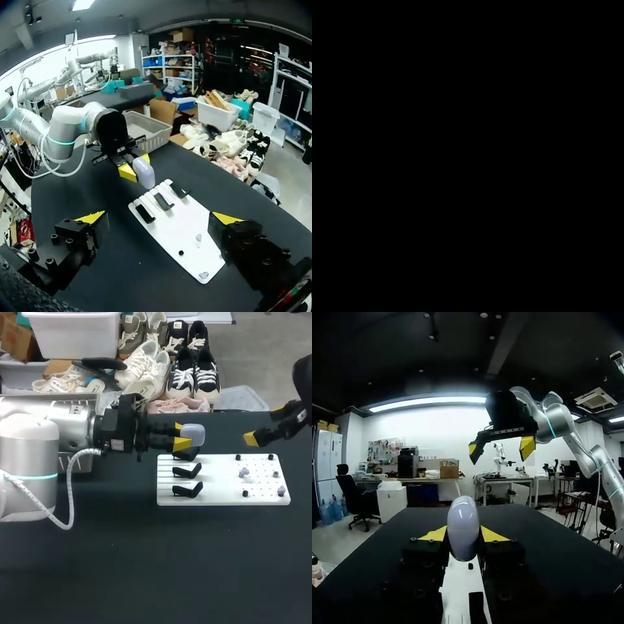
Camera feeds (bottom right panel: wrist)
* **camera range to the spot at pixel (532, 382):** 2757 mm
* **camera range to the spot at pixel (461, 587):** 177 mm
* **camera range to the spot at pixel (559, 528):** 383 mm
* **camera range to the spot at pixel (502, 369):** 2508 mm
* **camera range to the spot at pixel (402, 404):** 2629 mm
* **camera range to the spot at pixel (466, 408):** 3228 mm
